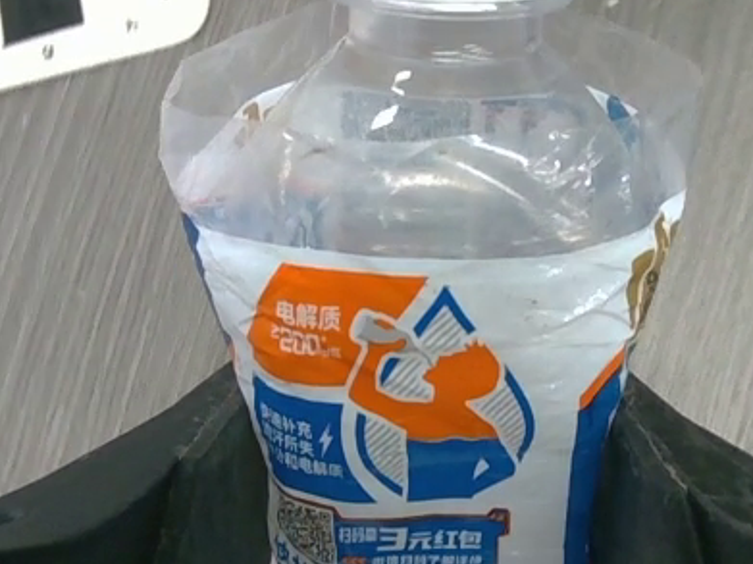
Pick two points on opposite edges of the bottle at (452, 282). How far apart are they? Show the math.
True size ~ 5.4 cm
Endpoints: (207, 282), (653, 282)
Apparent size = 653 - 207 = 446 px
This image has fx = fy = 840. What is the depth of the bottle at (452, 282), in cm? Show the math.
Depth = focal length * true size / apparent size = 840 * 5.4 / 446 = 10.2 cm
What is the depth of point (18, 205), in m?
0.337
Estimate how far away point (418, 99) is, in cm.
9.6
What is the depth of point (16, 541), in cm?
6.2
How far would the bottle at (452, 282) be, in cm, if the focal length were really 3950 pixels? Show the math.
Depth = focal length * true size / apparent size = 3950 * 5.4 / 446 = 47.8 cm
